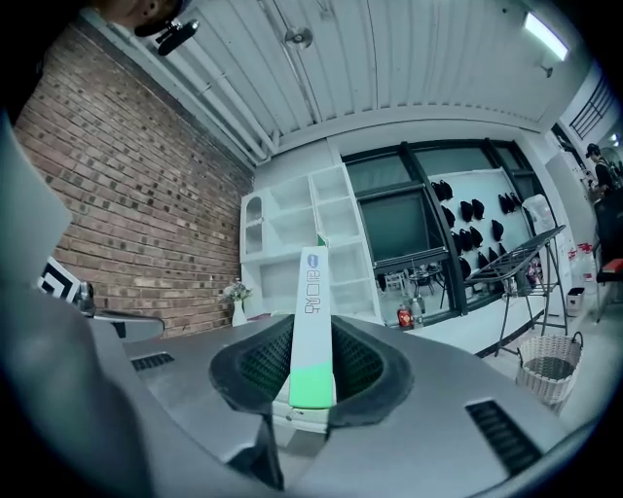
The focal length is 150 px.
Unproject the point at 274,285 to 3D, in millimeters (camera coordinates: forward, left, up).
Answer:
(1388, 369, -392)

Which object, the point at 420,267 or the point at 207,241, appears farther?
the point at 420,267

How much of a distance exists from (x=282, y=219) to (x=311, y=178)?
0.422 metres

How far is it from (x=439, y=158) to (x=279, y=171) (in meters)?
2.215

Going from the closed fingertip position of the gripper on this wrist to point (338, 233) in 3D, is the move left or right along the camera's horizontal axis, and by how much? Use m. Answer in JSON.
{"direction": "right", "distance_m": 0.223}

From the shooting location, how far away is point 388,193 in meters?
1.522

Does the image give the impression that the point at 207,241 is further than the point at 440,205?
No

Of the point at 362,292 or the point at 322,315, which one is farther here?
the point at 362,292

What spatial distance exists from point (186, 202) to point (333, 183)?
122.8 cm

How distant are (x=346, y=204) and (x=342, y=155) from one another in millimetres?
1202

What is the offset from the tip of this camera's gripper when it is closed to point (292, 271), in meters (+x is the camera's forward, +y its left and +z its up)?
(1.260, 0.184, -0.197)

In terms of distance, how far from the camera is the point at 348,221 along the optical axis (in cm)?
123.0

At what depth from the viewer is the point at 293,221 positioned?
1286 millimetres

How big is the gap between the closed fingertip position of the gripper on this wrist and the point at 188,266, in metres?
1.109

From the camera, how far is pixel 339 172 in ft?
3.823

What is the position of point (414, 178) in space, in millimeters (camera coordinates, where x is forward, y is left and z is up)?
(1571, -1292, 855)

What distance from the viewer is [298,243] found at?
1.342 m

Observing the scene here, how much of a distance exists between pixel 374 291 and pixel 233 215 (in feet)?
4.646

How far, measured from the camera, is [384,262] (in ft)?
4.575

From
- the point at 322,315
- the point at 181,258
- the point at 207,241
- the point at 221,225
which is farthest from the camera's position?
the point at 221,225

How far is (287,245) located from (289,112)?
65.16 inches

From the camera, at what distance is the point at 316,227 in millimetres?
1037

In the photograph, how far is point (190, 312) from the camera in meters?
0.754

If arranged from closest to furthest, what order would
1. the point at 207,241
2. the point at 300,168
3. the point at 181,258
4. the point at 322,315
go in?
1. the point at 322,315
2. the point at 181,258
3. the point at 207,241
4. the point at 300,168

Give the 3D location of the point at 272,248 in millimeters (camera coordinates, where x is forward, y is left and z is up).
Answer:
(1158, 326, -25)

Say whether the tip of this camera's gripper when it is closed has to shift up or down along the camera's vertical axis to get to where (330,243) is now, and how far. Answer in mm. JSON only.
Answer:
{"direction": "up", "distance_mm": 65}

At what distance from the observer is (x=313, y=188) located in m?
1.139
